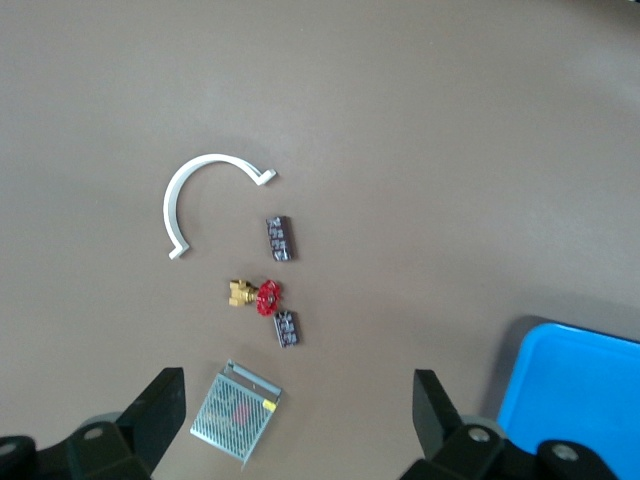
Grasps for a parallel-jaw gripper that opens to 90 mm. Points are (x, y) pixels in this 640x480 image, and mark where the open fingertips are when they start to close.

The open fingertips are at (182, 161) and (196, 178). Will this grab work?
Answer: Yes

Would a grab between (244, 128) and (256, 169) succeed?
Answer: No

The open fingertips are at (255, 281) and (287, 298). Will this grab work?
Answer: Yes

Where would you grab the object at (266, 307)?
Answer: [[247, 292], [292, 298]]

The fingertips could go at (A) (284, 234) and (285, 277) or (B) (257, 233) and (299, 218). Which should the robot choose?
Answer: B

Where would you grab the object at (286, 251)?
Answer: [[266, 240], [296, 234]]

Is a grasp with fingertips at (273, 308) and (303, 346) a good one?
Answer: No

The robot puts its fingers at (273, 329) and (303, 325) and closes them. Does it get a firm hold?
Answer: Yes

